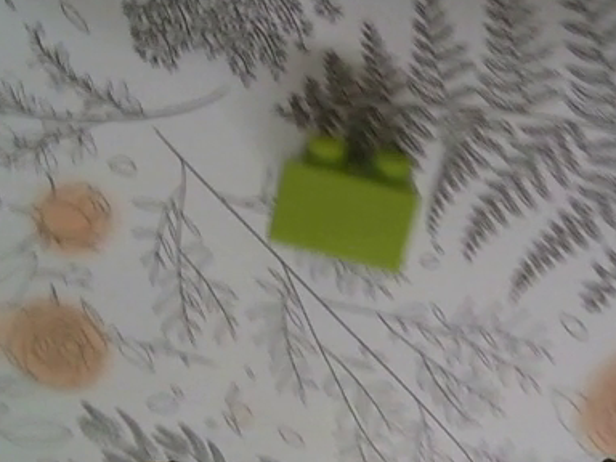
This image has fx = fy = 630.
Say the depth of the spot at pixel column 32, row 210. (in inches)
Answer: 7.1 in
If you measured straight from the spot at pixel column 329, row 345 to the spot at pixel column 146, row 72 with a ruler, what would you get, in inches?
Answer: 3.5 in
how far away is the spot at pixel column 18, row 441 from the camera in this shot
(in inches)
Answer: 7.8 in
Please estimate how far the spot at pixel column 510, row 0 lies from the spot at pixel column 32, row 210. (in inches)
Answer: 5.5 in
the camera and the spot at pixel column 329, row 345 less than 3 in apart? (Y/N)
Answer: N
